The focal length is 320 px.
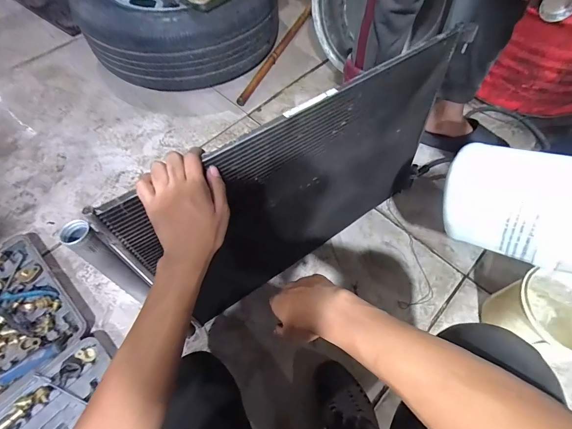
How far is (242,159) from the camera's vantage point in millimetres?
452

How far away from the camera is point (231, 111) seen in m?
1.073

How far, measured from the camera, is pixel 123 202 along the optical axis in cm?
37.6

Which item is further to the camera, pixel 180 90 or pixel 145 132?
pixel 180 90

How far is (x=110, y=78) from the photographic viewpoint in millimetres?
1191

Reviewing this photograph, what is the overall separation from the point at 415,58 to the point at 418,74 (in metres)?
0.047

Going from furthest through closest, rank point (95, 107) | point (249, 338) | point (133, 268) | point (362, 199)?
point (95, 107)
point (362, 199)
point (249, 338)
point (133, 268)

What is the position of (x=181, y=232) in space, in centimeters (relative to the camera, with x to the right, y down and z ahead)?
(-12.1, 2.2, 36.8)

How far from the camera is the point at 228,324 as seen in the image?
726 millimetres

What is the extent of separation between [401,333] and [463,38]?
0.564m

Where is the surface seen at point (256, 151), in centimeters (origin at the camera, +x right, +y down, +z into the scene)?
(-4.3, -9.1, 45.8)

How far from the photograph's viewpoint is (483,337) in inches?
12.50

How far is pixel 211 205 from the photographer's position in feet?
1.275

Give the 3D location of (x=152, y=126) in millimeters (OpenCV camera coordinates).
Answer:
(-441, -291, 1042)

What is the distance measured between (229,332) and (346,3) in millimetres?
1189

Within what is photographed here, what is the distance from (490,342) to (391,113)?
43.7 cm

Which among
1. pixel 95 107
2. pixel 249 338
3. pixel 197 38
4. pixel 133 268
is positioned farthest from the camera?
pixel 95 107

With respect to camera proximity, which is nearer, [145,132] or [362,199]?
[362,199]

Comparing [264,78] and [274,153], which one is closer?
[274,153]

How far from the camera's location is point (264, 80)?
1148 mm

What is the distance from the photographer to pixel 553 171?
443 mm

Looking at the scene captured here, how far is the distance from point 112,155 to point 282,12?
36.73 inches

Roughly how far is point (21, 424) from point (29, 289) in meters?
0.278
